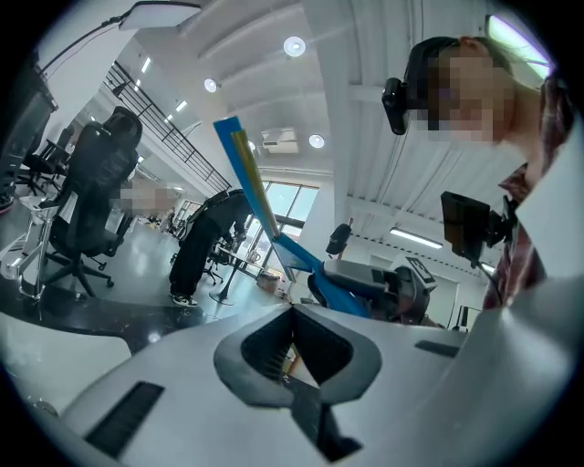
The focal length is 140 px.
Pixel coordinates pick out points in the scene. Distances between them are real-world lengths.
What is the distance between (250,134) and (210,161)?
2.255m

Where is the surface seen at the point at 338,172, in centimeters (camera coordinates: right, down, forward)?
(68.2, -90.3, 186.2)

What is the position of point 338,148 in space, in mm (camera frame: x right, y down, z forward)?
(568, -1054, 1475)

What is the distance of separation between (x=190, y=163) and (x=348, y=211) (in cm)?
637.5

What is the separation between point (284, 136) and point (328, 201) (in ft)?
9.863

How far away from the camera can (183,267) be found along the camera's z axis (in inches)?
45.96

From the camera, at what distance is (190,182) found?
16.415 ft

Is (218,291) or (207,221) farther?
(218,291)

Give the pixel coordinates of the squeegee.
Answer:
[247, 178]

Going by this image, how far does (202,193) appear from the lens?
565.6 cm

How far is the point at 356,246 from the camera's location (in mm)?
4062

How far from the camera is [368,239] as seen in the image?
3976mm

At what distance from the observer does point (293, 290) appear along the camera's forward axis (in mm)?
4060

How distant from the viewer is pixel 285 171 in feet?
18.820

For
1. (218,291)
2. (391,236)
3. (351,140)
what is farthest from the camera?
(391,236)

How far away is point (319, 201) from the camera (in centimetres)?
494.6

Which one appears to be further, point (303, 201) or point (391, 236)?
point (303, 201)

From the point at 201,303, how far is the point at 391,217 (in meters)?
3.301
